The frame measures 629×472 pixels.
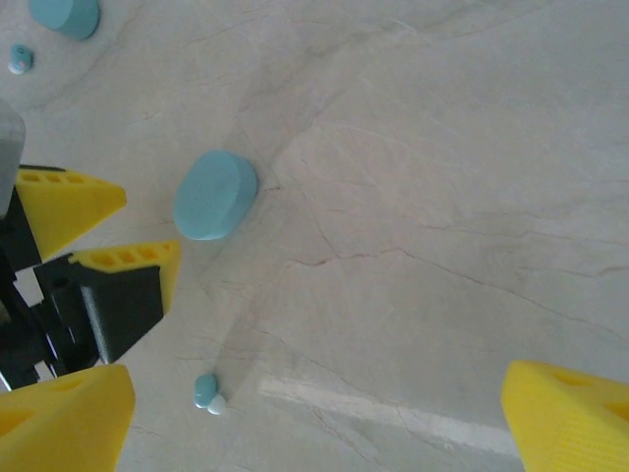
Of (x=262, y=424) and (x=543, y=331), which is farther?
(x=262, y=424)

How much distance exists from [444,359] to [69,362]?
17.7 centimetres

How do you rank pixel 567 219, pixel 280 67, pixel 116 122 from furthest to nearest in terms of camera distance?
1. pixel 116 122
2. pixel 280 67
3. pixel 567 219

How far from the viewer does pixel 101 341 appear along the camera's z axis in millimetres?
171

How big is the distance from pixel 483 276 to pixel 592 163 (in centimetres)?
6.9

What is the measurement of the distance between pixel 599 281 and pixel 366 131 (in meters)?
0.134

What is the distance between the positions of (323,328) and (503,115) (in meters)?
0.148

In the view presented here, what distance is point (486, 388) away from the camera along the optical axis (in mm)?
191

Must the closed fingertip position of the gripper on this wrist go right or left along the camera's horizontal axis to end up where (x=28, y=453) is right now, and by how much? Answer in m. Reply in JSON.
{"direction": "left", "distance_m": 0.047}

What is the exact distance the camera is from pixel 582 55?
17.2cm

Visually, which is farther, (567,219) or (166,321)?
(166,321)

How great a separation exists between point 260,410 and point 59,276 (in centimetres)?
14.8

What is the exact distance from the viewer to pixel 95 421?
79 millimetres

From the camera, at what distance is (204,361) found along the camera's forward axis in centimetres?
26.7

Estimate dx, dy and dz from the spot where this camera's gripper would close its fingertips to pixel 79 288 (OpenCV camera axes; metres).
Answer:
(-0.098, -0.014, 0.068)

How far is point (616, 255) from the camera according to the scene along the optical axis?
168 millimetres

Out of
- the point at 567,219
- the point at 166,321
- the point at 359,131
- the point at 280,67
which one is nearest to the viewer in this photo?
the point at 567,219

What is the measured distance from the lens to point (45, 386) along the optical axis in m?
0.078

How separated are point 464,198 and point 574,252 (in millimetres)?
54

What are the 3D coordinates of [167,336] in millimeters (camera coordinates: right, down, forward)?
(-104, 73, 282)

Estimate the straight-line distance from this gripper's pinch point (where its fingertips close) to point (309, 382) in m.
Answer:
0.149

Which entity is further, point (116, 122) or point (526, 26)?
point (116, 122)

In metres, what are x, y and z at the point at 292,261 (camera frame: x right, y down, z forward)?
(-0.011, 0.014, 0.237)

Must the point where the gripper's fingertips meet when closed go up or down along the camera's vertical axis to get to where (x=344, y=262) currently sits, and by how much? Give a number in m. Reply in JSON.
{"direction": "up", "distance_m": 0.021}

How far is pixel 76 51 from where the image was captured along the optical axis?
0.324 meters

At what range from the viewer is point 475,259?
0.192 m

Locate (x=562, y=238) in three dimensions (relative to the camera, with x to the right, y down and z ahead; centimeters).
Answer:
(11.6, 0.0, 17.6)
